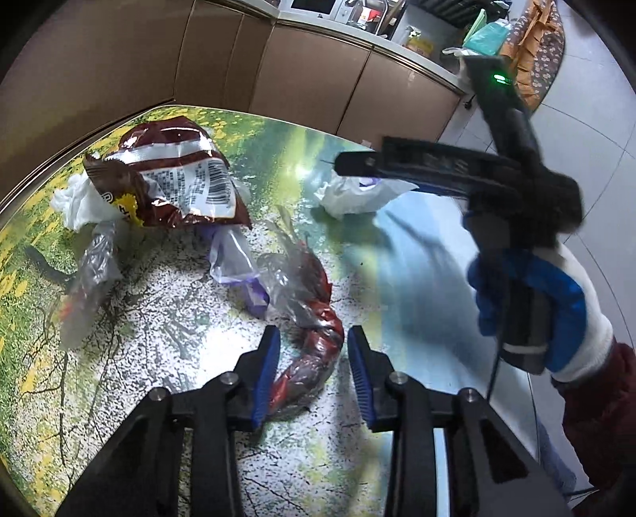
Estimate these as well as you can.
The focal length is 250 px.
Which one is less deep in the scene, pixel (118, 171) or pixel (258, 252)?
pixel (118, 171)
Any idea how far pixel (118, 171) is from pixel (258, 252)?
107 mm
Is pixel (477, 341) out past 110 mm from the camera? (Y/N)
Y
